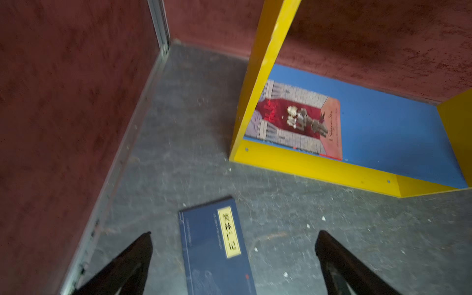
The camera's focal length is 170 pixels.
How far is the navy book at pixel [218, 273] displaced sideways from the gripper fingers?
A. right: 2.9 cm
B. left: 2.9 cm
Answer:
B. left: 2.9 cm
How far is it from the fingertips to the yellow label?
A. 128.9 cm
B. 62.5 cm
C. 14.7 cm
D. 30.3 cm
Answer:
D. 30.3 cm
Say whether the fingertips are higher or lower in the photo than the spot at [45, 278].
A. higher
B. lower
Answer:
A. higher
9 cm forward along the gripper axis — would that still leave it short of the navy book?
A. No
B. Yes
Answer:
B. Yes
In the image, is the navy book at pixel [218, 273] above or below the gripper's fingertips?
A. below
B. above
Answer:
A. below
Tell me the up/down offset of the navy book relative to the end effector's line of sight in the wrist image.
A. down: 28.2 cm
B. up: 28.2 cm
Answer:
A. down: 28.2 cm
